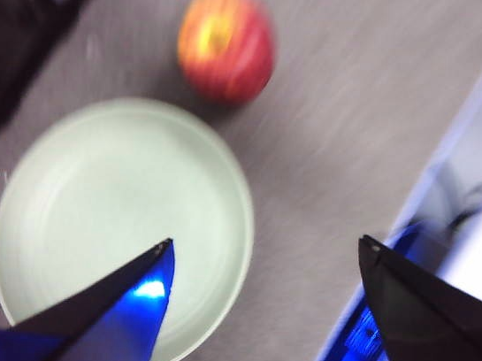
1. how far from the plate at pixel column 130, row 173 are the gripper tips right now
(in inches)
9 inches
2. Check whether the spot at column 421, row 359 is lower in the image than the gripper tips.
yes
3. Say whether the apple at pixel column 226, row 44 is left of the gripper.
yes
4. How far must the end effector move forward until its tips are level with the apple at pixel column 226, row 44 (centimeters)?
16 centimeters
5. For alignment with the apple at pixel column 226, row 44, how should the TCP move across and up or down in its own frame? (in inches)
1 inch left, 2 inches up
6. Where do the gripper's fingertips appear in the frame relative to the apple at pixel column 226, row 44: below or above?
below
